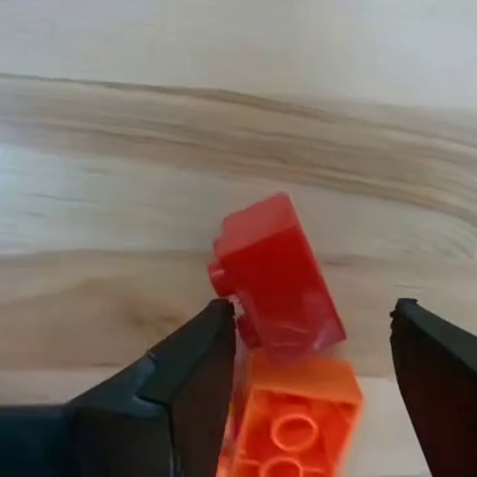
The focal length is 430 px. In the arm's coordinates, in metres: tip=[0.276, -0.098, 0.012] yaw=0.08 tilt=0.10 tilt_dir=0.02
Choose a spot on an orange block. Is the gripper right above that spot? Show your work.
Orange block: at (296, 414)
Going straight down, the gripper lands at: (314, 317)
Offset right in the picture ~ -0.004 m
Offset up in the picture ~ -0.029 m
Picture right, in the arm's axes = (cos(yaw), sin(yaw)) = (cos(0.08), sin(0.08)) = (0.997, 0.080)
Picture up, in the arm's axes = (-sin(yaw), cos(yaw)) = (-0.080, 0.997)
Move = offset right * picture right + offset up * picture up = -0.004 * (0.997, 0.080) + (-0.029) * (-0.080, 0.997) = (-0.002, -0.029) m
New position = tip + move = (0.276, -0.098) + (-0.002, -0.029) = (0.274, -0.127) m
Distance to move = sqrt((-0.002)**2 + (-0.029)**2) = 0.029 m
Lined up (within 0.02 m)? 0.029 >= 0.02, so no
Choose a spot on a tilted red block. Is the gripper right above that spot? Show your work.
Tilted red block: at (274, 286)
Going straight down, the gripper lands at: (314, 317)
Offset right in the picture ~ -0.010 m
Offset up in the picture ~ 0.009 m
Picture right, in the arm's axes = (cos(yaw), sin(yaw)) = (cos(0.08), sin(0.08)) = (0.997, 0.080)
Picture up, in the arm's axes = (-sin(yaw), cos(yaw)) = (-0.080, 0.997)
Move = offset right * picture right + offset up * picture up = -0.010 * (0.997, 0.080) + 0.009 * (-0.080, 0.997) = (-0.011, 0.008) m
New position = tip + move = (0.276, -0.098) + (-0.011, 0.008) = (0.265, -0.090) m
Distance to move = sqrt((-0.011)**2 + 0.008**2) = 0.014 m
Lined up (within 0.02 m)? 0.014 < 0.02, so yes
